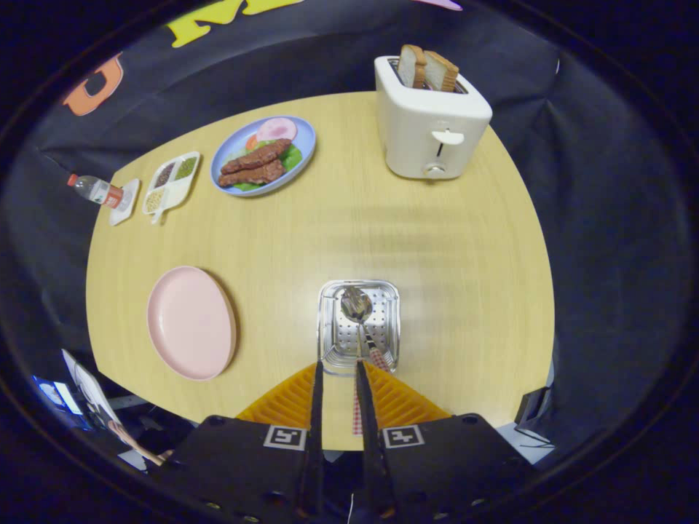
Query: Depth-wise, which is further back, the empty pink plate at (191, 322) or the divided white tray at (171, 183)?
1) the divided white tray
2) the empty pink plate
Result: 1)
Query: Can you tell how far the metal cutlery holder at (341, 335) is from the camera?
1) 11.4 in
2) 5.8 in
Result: 1)
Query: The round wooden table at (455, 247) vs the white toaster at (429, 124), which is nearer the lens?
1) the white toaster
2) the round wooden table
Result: 1)
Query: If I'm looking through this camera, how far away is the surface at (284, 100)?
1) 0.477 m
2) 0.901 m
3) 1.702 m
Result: 1)
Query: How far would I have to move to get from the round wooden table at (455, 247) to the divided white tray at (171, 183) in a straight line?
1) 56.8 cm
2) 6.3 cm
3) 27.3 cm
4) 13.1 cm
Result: 1)
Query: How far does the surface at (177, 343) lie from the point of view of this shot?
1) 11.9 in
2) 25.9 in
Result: 1)
